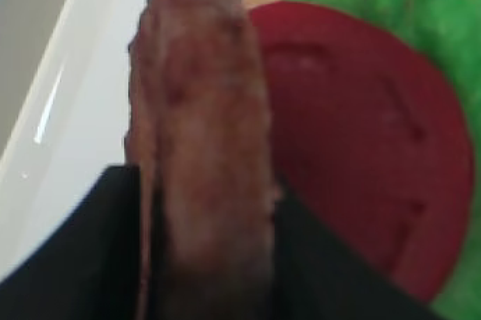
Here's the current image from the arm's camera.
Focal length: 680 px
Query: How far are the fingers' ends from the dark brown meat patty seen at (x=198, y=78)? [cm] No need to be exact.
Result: 4cm
